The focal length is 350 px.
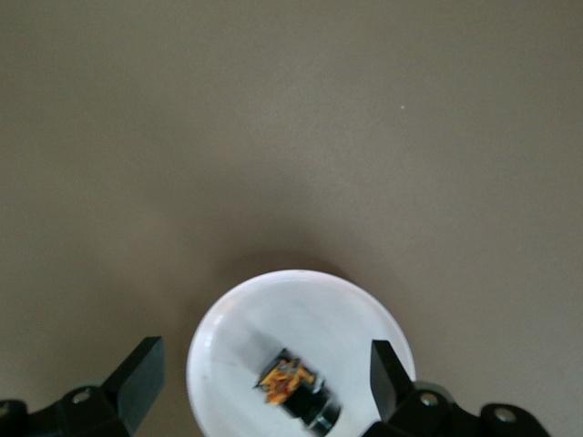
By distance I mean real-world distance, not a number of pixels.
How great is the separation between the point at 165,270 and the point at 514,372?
304 millimetres

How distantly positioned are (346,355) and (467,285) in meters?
0.114

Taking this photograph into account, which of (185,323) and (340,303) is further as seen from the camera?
(185,323)

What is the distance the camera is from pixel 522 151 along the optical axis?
0.276 m

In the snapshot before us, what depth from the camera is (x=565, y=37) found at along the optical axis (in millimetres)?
270

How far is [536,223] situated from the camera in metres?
0.278

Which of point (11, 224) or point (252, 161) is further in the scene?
point (11, 224)

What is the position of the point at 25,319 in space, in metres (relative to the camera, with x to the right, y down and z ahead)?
(-0.248, 0.092, 0.323)

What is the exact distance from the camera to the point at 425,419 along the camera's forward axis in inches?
3.78

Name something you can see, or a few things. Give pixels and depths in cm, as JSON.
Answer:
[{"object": "switch", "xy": [296, 393], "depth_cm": 26.8}, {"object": "plate", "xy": [300, 309], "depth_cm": 29.2}]

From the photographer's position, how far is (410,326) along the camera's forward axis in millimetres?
291

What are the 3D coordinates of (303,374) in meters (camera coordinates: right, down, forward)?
(0.008, 0.123, 0.278)

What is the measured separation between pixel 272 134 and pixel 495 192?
0.185 meters

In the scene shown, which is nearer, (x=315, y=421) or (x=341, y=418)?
(x=315, y=421)

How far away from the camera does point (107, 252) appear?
0.313m

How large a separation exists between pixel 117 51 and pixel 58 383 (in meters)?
0.306

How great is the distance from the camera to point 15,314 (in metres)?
0.324

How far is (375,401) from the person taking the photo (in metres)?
0.138
